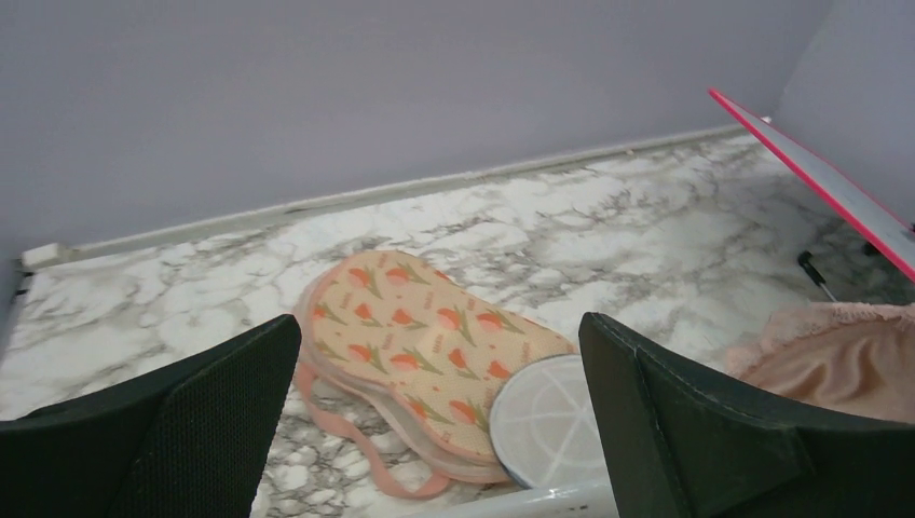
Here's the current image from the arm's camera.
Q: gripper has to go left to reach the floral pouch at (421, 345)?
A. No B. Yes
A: B
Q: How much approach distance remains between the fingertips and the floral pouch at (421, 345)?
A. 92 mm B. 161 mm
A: B
